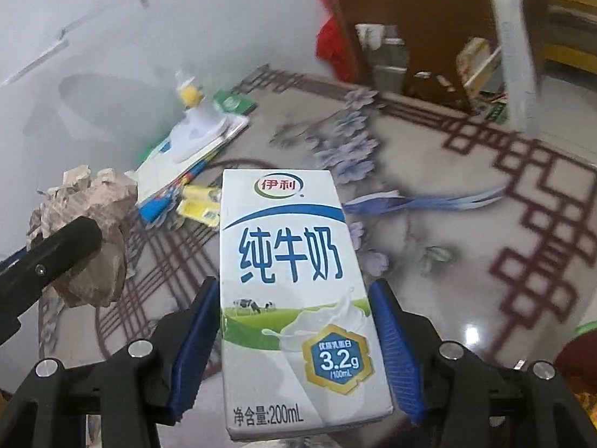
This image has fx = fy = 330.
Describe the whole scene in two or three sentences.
Your black gripper with blue pads holds a white, blue and green milk carton with Chinese writing in front of the camera. Behind it is a table surface decorated with purple-grey flowers and a reddish-brown lattice pattern, with a crumpled brownish item, some yellow and blue items and a white object with a yellow part near a pale wall on the left. Brown furniture and something red can be seen in the background.
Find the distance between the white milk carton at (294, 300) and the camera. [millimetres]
around 104 millimetres
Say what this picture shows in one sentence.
A black and blue gripper is holding a white carton of Yili pure milk over a table with a floral and lattice pattern.
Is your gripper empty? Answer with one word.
No
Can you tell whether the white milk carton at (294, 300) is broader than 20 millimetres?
yep
